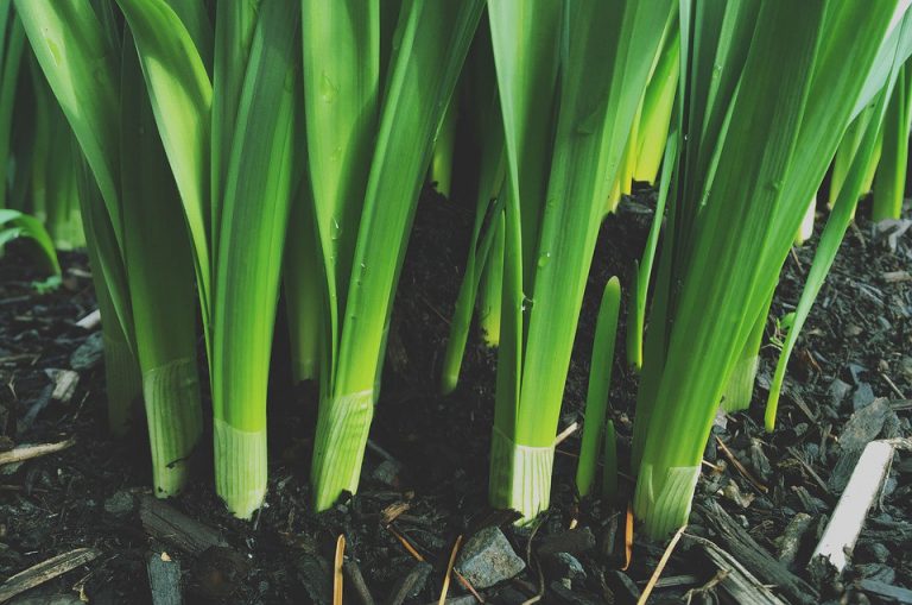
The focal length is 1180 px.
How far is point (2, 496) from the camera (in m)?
0.406
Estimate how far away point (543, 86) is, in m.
0.343
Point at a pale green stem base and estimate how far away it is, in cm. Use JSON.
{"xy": [172, 422], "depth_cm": 40.0}
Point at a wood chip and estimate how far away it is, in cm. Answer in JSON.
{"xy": [177, 528], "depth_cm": 38.4}
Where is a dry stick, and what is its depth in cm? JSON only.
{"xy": [627, 539], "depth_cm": 38.4}
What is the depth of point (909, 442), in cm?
43.6
